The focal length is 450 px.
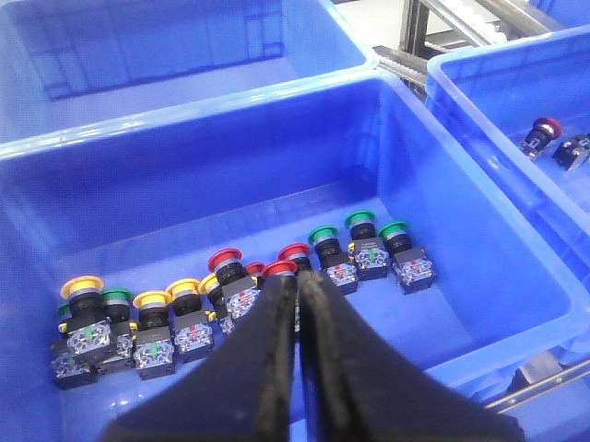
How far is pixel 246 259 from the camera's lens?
1.737 feet

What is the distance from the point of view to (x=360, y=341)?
7.9cm

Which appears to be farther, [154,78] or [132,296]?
[154,78]

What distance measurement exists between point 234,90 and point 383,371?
71.4 cm

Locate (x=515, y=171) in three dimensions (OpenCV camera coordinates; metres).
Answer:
(0.203, -0.026, 0.420)

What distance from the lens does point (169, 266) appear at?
0.522 meters

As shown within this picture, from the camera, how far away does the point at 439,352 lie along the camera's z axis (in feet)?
1.499

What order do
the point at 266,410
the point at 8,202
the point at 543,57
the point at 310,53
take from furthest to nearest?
the point at 310,53 → the point at 543,57 → the point at 8,202 → the point at 266,410

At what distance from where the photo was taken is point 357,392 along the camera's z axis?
62 mm

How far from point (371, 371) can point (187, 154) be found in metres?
0.438

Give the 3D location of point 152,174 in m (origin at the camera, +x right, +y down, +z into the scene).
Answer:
(-0.154, -0.028, 0.485)

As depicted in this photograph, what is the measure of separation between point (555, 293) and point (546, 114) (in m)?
0.419

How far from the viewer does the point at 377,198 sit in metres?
0.588

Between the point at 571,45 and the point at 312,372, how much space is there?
635mm

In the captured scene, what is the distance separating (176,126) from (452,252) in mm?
305

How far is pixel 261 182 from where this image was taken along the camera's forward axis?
55.7cm

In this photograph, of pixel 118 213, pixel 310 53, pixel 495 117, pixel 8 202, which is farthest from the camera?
pixel 310 53

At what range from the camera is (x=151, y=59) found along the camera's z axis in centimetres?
73.1

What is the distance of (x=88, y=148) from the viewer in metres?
0.435

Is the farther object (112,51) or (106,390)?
(112,51)

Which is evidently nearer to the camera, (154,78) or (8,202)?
(8,202)

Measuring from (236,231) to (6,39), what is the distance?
394 millimetres

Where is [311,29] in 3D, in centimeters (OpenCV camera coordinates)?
(2.2, -24.8, 65.8)
